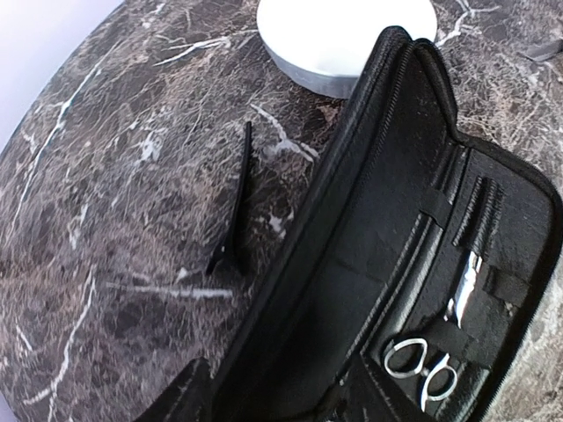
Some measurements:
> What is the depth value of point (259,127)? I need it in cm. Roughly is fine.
It's 22 cm away.
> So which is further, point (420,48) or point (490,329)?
Point (490,329) is further.
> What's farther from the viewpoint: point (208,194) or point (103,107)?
Point (103,107) is farther.
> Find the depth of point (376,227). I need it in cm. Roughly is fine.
Depth: 15 cm.
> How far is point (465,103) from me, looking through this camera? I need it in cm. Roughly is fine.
Point (465,103) sits about 19 cm away.
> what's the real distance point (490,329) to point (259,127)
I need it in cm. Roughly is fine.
Roughly 22 cm in a straight line.
